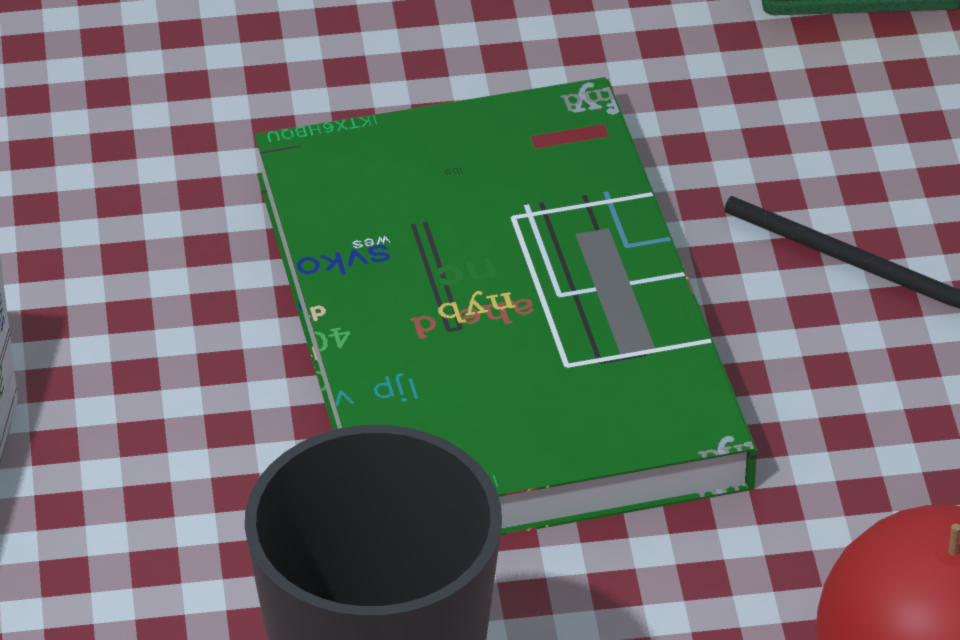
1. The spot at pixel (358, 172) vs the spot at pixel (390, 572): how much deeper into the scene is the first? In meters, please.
approx. 0.18 metres
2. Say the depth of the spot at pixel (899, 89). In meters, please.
approx. 1.30 metres
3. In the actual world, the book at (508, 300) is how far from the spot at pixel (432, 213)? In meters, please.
approx. 0.05 metres
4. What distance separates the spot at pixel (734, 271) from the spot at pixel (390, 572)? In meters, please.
approx. 0.22 metres
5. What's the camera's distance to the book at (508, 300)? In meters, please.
approx. 1.21 metres
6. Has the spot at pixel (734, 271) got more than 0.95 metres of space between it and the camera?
yes
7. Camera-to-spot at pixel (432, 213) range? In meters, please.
approx. 1.24 metres
